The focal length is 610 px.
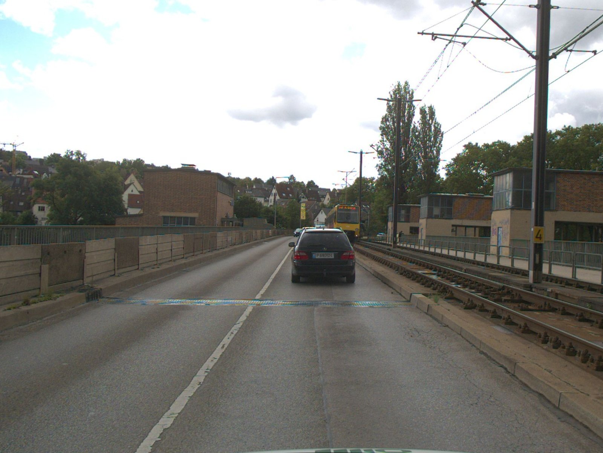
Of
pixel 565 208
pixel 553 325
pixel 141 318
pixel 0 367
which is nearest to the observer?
pixel 0 367

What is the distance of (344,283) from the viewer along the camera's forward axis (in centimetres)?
1663

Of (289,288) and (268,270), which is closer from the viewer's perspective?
(289,288)

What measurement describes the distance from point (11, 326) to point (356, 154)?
59687mm

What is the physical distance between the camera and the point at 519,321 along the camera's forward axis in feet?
30.5

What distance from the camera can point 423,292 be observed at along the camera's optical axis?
1295cm

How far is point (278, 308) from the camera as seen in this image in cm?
1114

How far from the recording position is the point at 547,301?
1165cm

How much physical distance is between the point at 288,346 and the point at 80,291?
5715mm

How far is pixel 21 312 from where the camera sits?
30.5ft

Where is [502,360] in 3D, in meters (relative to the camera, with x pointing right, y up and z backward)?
(2.24, -1.43, -6.71)

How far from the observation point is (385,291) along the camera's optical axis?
14.3 m

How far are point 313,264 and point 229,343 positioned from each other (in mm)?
7995

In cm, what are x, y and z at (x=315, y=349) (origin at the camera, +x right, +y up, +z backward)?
(18, -144, -751)

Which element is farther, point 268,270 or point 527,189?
point 527,189

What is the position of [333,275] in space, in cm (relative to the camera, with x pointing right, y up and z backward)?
(84, -121, -1582)

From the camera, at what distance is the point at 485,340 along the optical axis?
7.56 meters

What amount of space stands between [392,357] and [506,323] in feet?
10.2

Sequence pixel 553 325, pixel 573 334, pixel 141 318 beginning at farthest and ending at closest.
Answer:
pixel 141 318, pixel 553 325, pixel 573 334

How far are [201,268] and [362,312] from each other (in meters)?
11.2

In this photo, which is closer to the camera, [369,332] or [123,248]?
[369,332]

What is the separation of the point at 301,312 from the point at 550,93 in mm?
8657

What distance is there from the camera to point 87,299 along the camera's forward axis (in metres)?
12.1
